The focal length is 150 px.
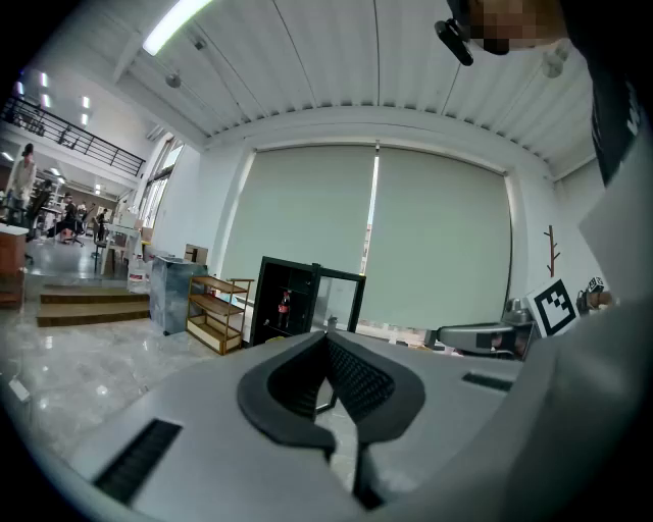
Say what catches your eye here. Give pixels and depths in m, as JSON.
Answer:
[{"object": "bottle", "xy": [284, 305], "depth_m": 0.957}]

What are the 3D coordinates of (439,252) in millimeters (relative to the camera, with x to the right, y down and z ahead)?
(1144, -61, 1334)

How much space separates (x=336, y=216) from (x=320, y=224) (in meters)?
0.187

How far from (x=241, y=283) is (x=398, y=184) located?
2210 mm

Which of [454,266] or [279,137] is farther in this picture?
[279,137]

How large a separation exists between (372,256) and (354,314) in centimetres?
71.5

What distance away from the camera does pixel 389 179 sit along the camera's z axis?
1523 mm

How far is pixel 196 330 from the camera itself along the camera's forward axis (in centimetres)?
132.1

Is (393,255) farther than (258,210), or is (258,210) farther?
(258,210)

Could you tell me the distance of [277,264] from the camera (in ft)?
2.997

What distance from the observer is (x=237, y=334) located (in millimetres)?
1456

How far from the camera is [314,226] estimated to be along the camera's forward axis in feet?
5.431

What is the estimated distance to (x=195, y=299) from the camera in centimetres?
140.7

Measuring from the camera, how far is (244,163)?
6.238 feet

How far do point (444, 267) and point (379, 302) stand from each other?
0.752 metres

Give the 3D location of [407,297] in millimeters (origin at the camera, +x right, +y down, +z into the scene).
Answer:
(802, 378, 1364)

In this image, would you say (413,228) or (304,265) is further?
(413,228)

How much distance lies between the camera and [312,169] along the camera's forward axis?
1.748 meters
